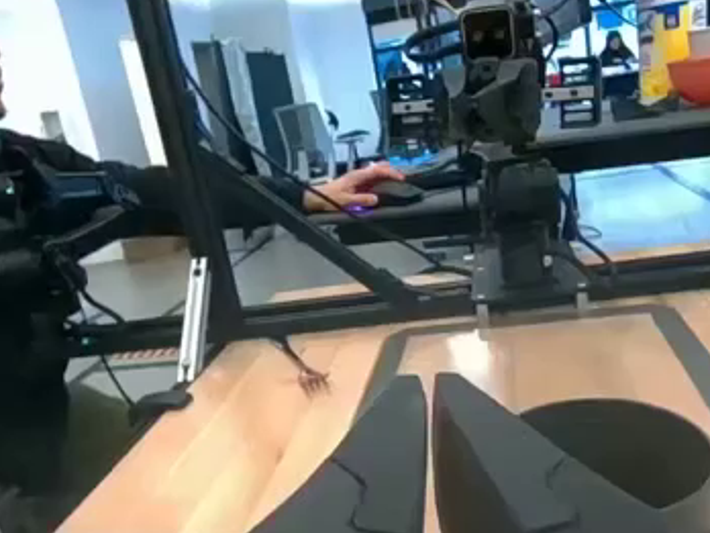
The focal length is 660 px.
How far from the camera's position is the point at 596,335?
2.029ft

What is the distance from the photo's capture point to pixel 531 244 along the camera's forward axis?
0.719 m

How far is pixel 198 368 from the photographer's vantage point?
71.7 centimetres

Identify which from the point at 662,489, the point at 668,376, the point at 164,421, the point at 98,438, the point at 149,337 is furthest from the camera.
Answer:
the point at 149,337

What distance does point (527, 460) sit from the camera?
2.89 inches

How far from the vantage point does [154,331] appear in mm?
832

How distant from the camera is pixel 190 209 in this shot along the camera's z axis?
75.9 centimetres

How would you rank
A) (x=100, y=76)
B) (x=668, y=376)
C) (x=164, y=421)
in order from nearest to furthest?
(x=668, y=376)
(x=164, y=421)
(x=100, y=76)

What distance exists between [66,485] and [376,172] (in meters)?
0.714

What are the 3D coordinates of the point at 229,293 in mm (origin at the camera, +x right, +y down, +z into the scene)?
(-148, 32, 791)

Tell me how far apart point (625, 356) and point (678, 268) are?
20.7cm

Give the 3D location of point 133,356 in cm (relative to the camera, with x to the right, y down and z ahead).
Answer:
(-27.2, 11.1, 82.0)

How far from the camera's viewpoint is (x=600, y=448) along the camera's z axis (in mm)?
231

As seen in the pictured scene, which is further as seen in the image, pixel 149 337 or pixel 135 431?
pixel 149 337

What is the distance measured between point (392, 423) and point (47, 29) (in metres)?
5.231

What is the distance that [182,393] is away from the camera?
2.142 feet

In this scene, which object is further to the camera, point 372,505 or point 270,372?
point 270,372

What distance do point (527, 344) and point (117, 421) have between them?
1.396 feet

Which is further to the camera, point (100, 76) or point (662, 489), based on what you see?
point (100, 76)

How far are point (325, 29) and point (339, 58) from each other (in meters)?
0.206

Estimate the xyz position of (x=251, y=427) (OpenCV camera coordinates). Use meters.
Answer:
(-0.089, 0.140, 0.572)

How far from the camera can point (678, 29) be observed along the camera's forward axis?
1.061 m

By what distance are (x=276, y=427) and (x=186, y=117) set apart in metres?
0.368
